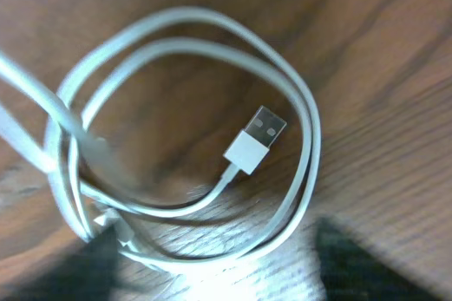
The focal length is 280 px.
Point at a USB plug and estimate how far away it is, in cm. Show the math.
Location: (245, 153)
Edge pixels: (236, 166), (274, 114)
Apparent size = sqrt((274 - 236)^2 + (166 - 114)^2) = 64 px
True size: about 2.6 cm
Depth = focal length * true size / apparent size = 280 * 2.6 / 64 = 11.4 cm
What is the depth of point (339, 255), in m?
0.07
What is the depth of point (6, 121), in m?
0.13
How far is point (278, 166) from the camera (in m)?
0.11
